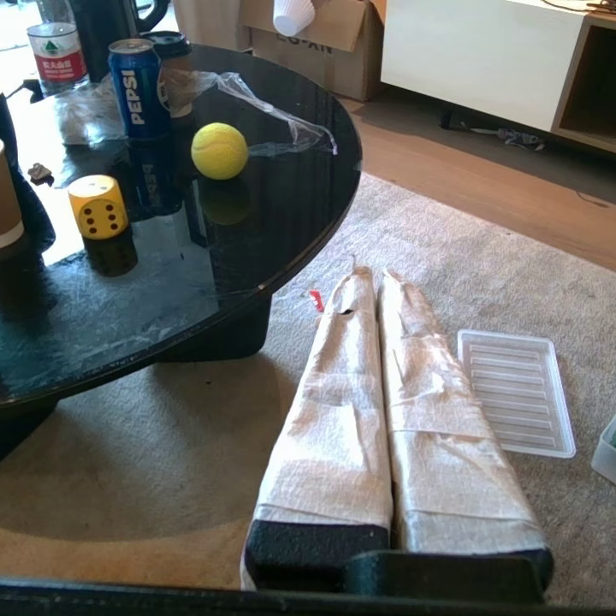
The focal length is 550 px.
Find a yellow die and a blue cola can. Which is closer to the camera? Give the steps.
Yellow die: at (94, 189), depth ≈ 56.0 cm
Blue cola can: at (133, 58), depth ≈ 68.2 cm
Comparison: 56.0 < 68.2
Closer to the camera: yellow die
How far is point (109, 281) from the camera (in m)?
0.531
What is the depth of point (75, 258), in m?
0.560
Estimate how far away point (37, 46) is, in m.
0.732
